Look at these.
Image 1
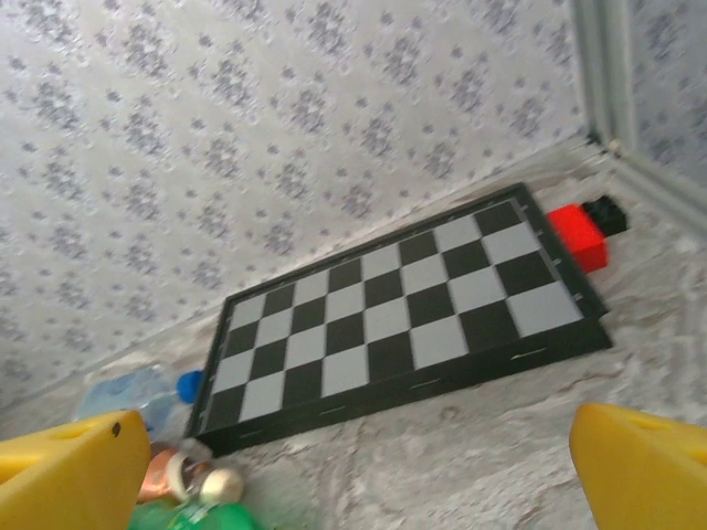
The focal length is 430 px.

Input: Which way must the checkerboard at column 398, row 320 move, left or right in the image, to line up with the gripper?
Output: left
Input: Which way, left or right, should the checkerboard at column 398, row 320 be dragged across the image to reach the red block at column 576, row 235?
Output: right
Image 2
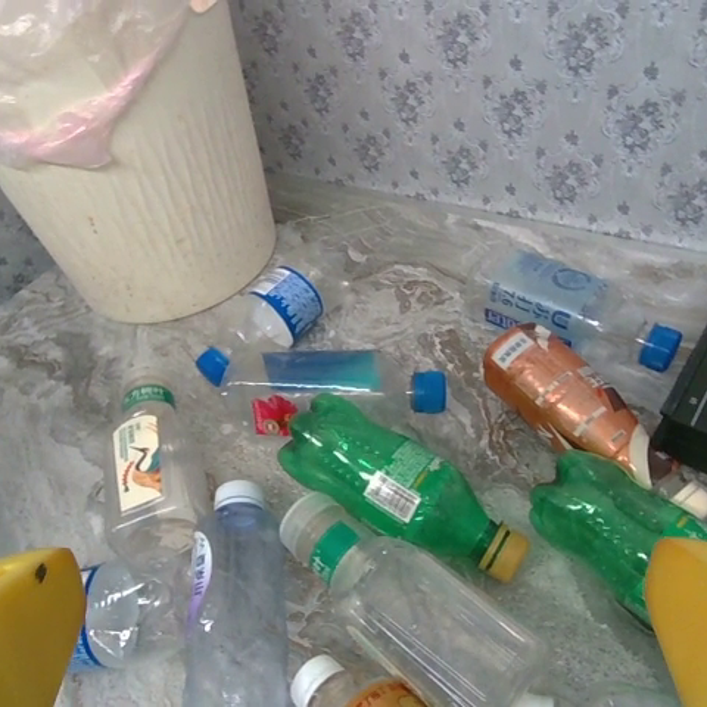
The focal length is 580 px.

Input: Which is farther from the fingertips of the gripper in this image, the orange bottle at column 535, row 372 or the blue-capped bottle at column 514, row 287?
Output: blue-capped bottle
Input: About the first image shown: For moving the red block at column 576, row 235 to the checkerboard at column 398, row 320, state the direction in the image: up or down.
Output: down
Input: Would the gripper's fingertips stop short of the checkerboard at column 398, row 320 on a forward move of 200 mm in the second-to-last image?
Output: yes
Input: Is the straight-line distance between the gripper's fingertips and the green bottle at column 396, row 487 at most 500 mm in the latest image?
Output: yes
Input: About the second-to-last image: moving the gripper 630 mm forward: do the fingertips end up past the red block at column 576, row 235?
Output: yes
